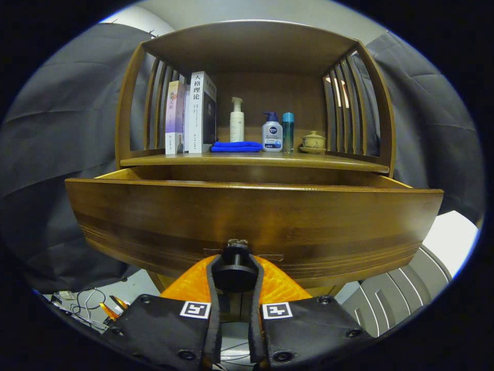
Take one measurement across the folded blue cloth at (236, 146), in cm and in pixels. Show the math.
Real size ≈ 13.5 cm
Opposite edges: (211, 147), (262, 146)
Apparent size = √((262 - 211)² + (147 - 146)²) = 51 px
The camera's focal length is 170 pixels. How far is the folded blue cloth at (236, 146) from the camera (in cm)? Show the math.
Depth = focal length × real size / apparent size = 170 × 13.5 / 51 = 45.0 cm
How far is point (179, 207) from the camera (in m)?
0.144
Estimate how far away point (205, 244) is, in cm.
15.5
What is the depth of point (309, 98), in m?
0.493
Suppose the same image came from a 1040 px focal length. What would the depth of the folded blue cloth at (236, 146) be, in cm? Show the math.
Depth = focal length × real size / apparent size = 1040 × 13.5 / 51 = 275.3 cm
